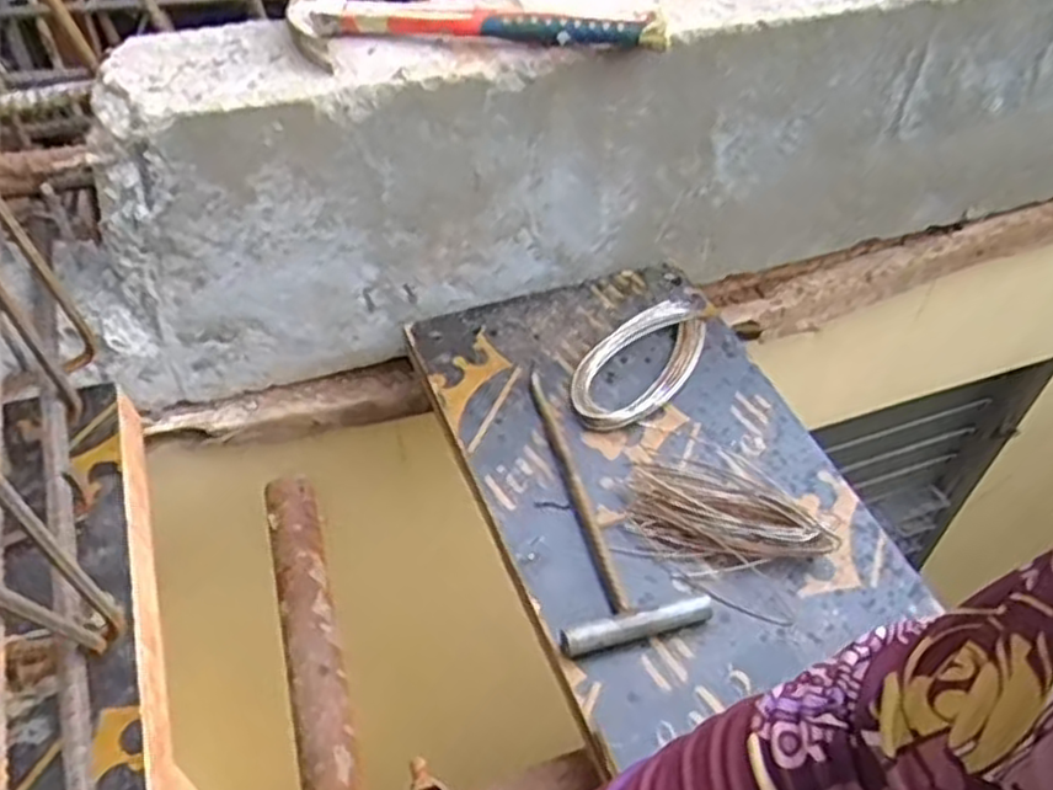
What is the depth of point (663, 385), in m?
0.820
